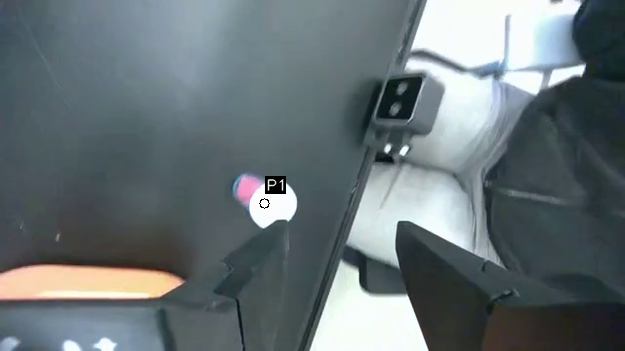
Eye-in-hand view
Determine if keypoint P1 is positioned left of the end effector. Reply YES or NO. YES
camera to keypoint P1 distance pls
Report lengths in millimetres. 191
